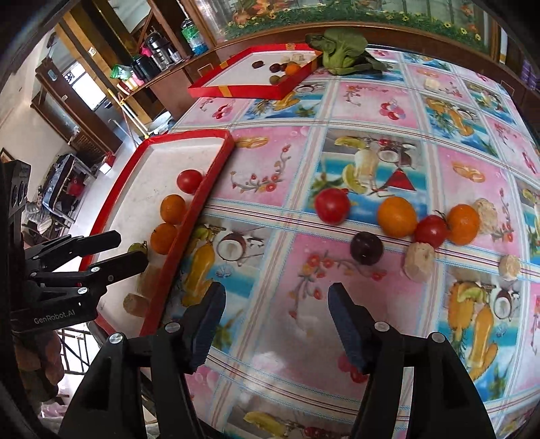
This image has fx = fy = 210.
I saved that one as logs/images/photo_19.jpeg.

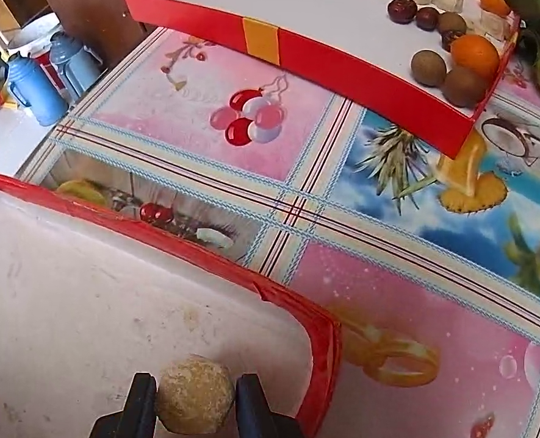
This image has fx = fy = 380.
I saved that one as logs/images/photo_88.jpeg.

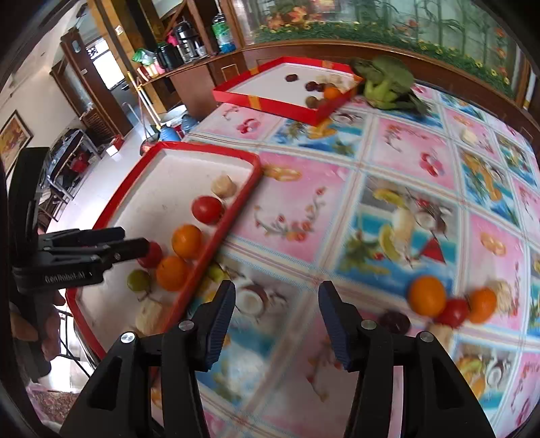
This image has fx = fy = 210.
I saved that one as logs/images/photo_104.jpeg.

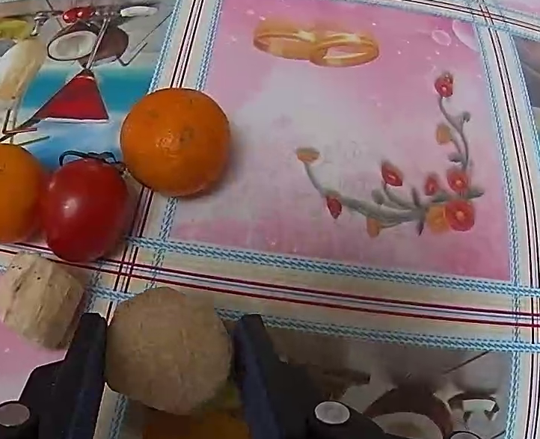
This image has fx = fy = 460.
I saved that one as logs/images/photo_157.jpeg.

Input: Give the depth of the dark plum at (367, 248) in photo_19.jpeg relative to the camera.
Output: ~144 mm
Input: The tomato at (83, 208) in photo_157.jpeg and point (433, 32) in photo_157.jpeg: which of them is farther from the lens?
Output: Point (433, 32) in photo_157.jpeg
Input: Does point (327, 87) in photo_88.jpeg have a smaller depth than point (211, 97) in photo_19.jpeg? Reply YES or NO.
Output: YES
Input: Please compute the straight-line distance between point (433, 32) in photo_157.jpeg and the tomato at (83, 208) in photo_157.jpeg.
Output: ~171 mm
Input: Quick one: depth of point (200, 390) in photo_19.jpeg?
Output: ~145 mm
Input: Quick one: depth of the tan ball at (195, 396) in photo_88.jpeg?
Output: ~99 mm
